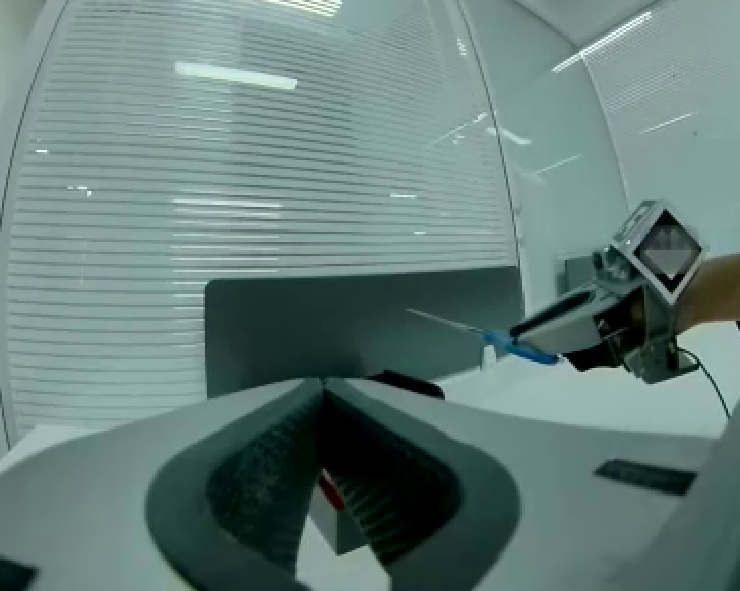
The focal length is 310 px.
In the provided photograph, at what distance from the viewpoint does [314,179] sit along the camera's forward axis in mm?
577

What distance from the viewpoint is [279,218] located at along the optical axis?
54.5 cm

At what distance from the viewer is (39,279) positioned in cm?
33.3

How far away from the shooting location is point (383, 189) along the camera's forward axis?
2.158 ft

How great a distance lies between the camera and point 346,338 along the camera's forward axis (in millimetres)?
579

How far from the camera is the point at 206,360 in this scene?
456 mm

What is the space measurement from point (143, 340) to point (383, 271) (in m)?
0.474

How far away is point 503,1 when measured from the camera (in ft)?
3.373

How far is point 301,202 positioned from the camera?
22.26 inches

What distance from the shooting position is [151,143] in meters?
0.414

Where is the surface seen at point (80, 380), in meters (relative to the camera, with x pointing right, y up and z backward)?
(-0.456, -0.168, -0.378)

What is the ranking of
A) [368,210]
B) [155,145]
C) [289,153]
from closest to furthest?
[155,145], [289,153], [368,210]

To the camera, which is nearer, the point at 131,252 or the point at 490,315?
the point at 131,252

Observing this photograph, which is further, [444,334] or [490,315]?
[490,315]

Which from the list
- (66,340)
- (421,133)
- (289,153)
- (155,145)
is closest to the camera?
(66,340)

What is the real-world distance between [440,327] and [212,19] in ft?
2.857

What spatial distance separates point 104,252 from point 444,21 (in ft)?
4.002

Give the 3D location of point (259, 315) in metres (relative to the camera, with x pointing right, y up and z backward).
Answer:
(-0.182, -0.038, -0.496)

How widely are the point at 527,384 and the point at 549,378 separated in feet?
0.210

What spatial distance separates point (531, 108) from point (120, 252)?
138.8 cm

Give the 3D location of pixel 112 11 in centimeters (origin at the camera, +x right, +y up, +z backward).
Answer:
(-53.1, 57.3, -32.2)

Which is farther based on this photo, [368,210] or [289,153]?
[368,210]

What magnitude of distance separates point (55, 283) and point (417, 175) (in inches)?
30.55
